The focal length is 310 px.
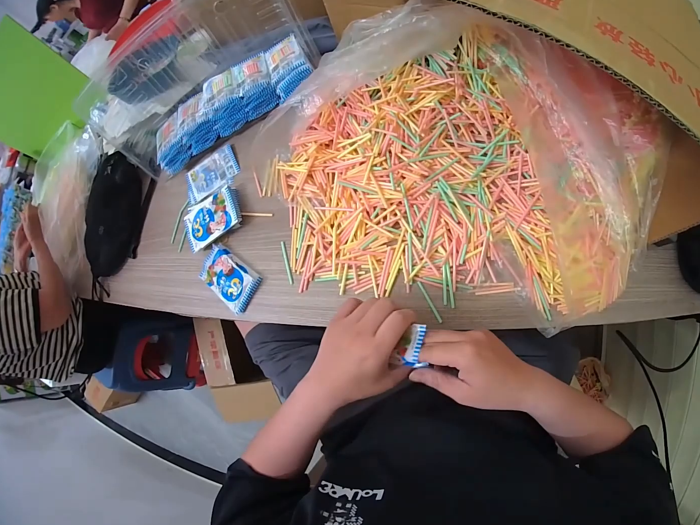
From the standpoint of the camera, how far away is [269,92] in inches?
17.71

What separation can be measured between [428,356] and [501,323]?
14.1 centimetres

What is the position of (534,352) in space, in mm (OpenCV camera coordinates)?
(262, 130, 375)

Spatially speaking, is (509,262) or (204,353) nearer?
(509,262)

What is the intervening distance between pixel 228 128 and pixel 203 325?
640 mm

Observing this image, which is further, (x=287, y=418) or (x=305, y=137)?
(x=305, y=137)

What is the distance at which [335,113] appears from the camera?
0.433 m

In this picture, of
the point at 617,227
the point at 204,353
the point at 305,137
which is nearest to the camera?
the point at 617,227

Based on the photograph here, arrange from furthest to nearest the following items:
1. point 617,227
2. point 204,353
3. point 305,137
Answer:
point 204,353 → point 305,137 → point 617,227

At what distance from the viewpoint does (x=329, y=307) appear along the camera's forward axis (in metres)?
0.428

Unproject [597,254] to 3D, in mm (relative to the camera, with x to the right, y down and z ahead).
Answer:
(325, -12, 315)

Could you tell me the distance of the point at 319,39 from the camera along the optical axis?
18.31 inches

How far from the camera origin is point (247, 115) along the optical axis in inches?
18.64

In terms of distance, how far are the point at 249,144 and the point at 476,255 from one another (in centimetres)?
40.5

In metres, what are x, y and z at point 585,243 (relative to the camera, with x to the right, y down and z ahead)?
(0.309, -0.027, 0.323)

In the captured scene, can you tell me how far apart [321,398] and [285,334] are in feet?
0.684

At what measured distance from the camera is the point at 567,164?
0.323m

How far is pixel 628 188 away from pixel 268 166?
1.731ft

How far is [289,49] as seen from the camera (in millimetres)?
430

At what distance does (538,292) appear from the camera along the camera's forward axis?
35.3 centimetres

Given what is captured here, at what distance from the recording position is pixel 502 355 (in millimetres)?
269

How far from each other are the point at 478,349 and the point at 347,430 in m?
0.255
